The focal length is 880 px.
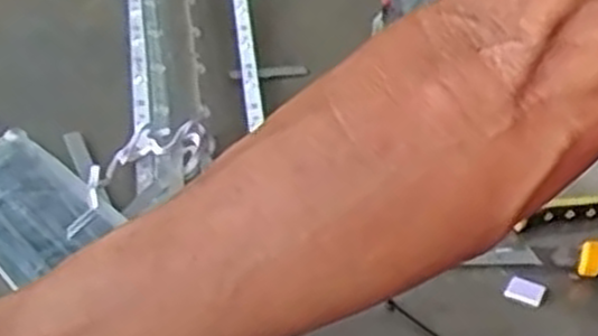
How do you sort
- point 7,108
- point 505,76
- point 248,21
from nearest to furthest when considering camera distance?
point 505,76
point 7,108
point 248,21

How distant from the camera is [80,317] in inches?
12.01

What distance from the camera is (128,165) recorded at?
706 millimetres

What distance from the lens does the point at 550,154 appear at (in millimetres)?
300

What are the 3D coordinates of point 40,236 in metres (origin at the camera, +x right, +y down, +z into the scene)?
(-0.188, 0.050, 0.626)

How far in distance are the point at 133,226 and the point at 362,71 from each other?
9.9 cm

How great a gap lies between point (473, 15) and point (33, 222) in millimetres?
430

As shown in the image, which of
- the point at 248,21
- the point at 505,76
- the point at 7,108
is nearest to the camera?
the point at 505,76

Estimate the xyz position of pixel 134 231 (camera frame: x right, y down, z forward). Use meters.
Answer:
(-0.060, 0.023, 0.315)

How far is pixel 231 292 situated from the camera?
0.304 m

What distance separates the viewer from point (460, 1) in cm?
31.0

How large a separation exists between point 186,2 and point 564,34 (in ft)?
2.404

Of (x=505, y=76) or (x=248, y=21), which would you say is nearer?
(x=505, y=76)

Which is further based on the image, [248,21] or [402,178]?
[248,21]

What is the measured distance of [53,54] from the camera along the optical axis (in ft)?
2.867

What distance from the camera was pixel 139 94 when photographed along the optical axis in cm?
82.2

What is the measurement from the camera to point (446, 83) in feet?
0.988

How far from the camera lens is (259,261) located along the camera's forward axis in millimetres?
303

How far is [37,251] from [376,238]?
0.379 metres

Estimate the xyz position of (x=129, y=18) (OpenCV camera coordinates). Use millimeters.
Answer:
(-185, -161, 960)

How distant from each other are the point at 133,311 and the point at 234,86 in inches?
22.29

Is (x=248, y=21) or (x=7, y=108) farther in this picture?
(x=248, y=21)

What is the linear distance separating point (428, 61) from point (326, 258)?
0.076m
